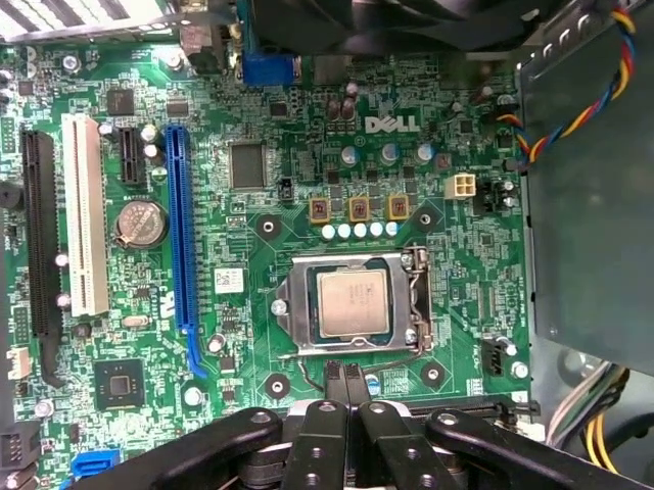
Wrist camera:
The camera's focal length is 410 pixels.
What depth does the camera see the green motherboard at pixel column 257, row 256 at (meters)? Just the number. 0.190
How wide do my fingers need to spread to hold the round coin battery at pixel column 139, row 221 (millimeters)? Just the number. 22
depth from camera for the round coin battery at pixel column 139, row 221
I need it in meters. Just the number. 0.181
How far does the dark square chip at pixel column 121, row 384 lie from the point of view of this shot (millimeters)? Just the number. 185
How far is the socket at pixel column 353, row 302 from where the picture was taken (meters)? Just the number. 0.187
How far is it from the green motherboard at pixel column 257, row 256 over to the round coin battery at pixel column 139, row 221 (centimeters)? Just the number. 5.5
